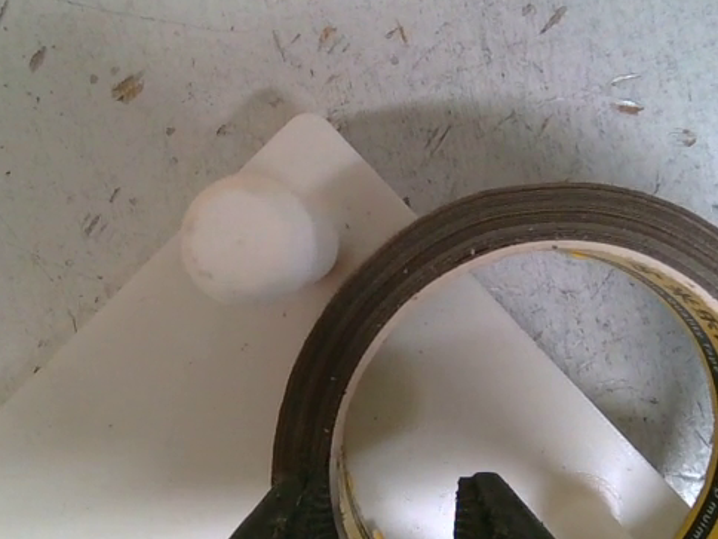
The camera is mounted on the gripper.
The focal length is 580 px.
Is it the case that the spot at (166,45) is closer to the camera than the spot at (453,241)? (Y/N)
N.
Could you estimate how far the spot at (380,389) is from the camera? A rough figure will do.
119 millimetres.
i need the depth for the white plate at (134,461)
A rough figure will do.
121 millimetres.
